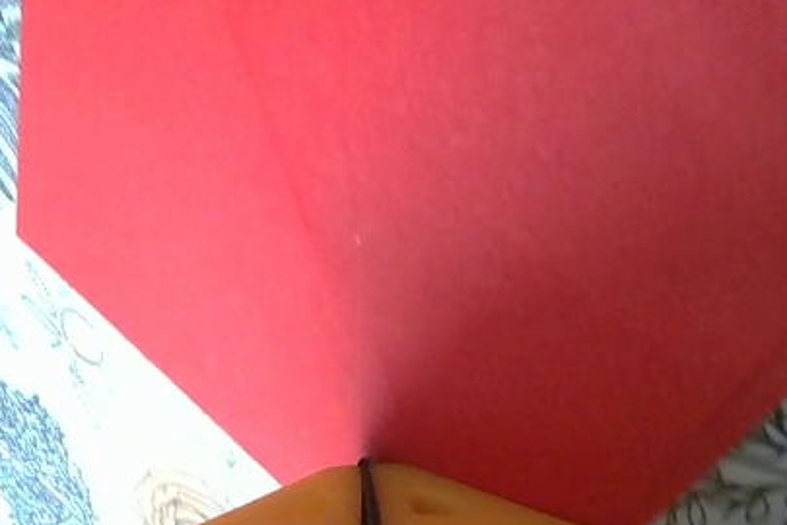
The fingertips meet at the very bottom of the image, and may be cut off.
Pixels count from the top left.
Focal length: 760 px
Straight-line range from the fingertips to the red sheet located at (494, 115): 2.1 inches.
